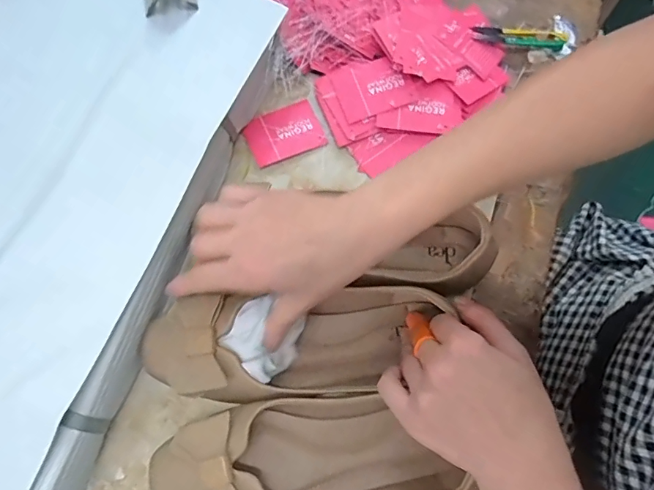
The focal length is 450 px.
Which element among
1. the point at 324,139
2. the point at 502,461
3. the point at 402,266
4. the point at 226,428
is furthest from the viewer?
the point at 324,139

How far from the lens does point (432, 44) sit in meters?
0.442

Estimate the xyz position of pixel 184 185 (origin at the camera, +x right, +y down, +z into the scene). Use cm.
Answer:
(-12.4, -5.2, 39.4)

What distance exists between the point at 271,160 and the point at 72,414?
0.861 ft

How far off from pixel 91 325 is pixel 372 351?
0.223m

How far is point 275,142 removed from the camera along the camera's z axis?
43.7 cm

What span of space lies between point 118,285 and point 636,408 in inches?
14.69

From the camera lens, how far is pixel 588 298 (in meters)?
0.408

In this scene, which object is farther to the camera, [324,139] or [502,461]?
[324,139]

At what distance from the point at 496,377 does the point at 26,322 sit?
338mm

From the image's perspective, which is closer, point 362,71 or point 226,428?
point 226,428

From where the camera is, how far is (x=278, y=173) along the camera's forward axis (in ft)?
1.408

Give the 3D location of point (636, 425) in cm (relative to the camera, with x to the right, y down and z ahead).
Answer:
(17.8, 10.4, 25.9)

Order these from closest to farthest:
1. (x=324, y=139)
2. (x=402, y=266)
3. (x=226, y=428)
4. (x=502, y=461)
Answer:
(x=502, y=461)
(x=226, y=428)
(x=402, y=266)
(x=324, y=139)

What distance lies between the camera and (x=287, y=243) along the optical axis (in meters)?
0.291

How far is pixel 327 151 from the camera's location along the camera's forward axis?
0.435 m

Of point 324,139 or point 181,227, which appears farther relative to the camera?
point 324,139

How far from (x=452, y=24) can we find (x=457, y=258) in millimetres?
248

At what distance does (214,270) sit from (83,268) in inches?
5.09

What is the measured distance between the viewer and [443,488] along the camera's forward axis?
1.089 ft

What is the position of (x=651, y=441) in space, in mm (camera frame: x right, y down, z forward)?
(174, 105, 242)

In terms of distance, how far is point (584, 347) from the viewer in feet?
1.241

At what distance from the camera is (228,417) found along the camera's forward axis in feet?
1.091
